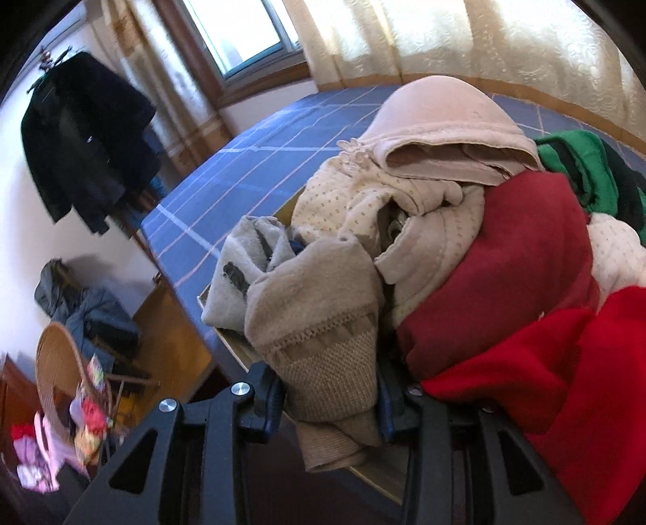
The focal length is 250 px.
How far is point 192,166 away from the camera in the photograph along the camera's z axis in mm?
1163

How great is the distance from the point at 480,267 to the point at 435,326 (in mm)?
26

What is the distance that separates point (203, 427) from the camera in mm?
62

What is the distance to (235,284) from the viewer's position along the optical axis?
126 mm

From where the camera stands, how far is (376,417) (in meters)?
0.08

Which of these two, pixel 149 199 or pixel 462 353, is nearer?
pixel 462 353

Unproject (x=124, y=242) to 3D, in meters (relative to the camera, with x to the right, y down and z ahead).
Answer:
(-1.269, -0.223, 1.180)

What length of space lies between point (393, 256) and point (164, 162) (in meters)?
1.51

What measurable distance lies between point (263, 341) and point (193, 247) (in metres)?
0.22

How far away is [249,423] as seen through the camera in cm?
6.4

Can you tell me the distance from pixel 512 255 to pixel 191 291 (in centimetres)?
23.5

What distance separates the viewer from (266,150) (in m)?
0.36

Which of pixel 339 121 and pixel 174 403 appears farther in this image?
pixel 339 121

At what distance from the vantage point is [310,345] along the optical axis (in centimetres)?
8.0

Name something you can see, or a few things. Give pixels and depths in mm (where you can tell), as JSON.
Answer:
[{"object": "shallow cardboard box", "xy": [238, 351], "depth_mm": 126}, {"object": "wicker basket", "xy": [60, 363]}, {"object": "blue checked cloth", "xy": [242, 173], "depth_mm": 331}]

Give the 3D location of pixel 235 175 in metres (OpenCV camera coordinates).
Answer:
(-0.137, -0.157, 0.337)

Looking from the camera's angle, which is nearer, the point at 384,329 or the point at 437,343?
the point at 437,343

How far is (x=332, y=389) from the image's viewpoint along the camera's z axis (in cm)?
8.0
